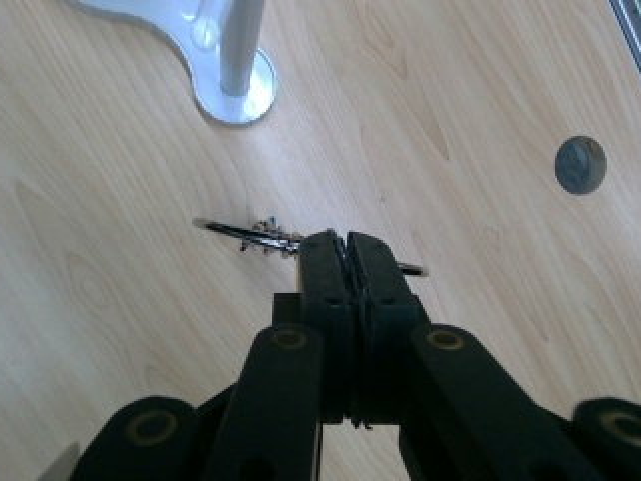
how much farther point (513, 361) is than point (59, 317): 82 millimeters
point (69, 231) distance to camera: 289 millimeters
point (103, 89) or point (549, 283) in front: Point (103, 89)
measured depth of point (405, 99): 334 millimeters
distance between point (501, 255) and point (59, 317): 337 millimeters
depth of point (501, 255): 361 millimeters
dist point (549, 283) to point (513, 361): 72 millimeters
